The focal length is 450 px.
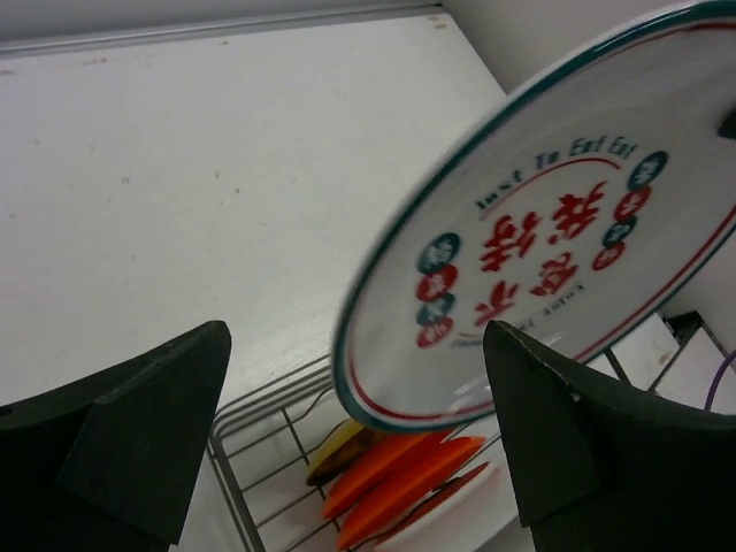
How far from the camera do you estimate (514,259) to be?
17.7 cm

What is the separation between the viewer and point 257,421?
40.4 cm

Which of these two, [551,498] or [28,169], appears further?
[28,169]

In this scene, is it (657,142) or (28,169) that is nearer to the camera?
(657,142)

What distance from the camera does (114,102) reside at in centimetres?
46.0

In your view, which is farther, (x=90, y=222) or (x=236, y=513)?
(x=90, y=222)

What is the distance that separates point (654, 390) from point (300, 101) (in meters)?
0.638

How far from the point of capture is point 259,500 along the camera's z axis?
37.9 centimetres

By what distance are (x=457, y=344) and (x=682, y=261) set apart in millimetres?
122

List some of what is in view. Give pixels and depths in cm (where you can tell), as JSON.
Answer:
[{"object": "rack stand orange plates", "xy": [403, 477], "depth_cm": 30.9}, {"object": "dark wire rack", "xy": [236, 460]}]

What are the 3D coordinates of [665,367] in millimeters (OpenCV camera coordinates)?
(451, 137, 666)

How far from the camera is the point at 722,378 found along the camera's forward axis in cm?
71.1

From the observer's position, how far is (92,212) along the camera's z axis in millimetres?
409

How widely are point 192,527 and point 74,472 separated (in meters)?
0.340

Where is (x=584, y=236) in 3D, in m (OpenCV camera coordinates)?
(0.091, -0.017, 0.186)

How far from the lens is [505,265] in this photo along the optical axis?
0.176 metres

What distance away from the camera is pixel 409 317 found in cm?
16.7

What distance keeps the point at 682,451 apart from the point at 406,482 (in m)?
0.279
